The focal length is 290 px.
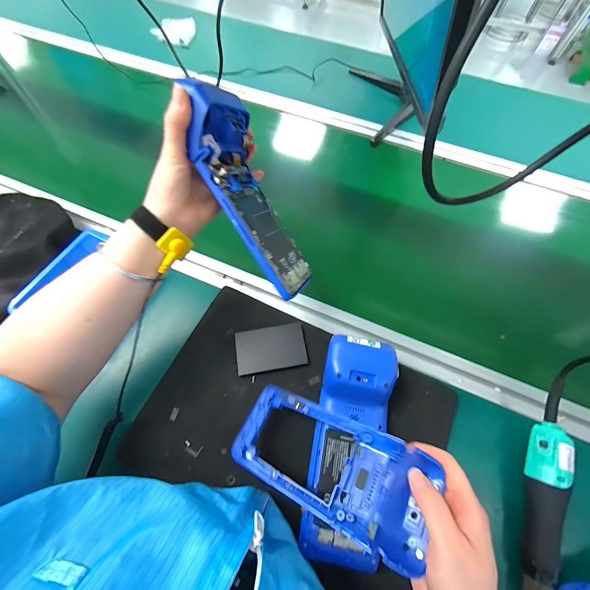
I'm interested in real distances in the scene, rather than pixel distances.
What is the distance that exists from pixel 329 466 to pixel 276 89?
838mm

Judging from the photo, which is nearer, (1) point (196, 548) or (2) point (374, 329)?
(1) point (196, 548)

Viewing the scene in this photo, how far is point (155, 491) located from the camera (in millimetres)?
226

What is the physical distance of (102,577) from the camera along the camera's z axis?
0.167 meters

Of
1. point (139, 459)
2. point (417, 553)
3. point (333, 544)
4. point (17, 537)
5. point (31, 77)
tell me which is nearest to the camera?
point (17, 537)

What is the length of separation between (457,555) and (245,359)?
0.880 feet

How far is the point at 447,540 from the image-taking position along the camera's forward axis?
0.210 metres

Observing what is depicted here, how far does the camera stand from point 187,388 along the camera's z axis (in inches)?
14.58

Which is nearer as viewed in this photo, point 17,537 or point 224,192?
point 17,537

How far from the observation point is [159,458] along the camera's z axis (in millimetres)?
333

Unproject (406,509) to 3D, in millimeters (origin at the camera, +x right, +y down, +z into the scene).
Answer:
(92, 177, 241)

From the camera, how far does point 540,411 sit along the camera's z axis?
345 mm

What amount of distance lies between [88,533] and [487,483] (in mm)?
395

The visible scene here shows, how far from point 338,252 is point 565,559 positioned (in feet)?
2.332

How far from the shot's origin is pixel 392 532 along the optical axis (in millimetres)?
229

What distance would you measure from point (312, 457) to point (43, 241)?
0.456 meters

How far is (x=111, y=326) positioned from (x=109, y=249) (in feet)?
0.247

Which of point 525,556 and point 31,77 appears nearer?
point 525,556

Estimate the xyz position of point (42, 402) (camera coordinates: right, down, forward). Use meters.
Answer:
(-0.216, 0.092, 0.248)

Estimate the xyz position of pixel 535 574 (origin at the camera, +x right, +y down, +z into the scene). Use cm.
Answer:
(23.9, 27.8, 28.9)

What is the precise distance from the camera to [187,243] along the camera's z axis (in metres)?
0.299

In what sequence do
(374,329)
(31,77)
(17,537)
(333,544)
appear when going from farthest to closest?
(31,77) → (374,329) → (333,544) → (17,537)

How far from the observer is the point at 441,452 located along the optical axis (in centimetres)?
25.4
